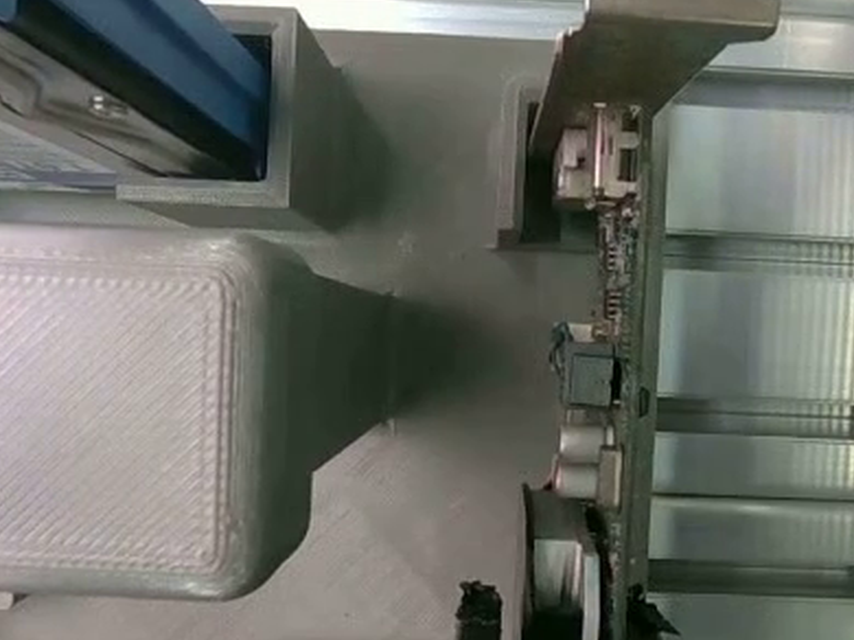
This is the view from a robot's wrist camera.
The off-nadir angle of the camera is 3 deg.
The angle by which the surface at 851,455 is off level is 0 deg.
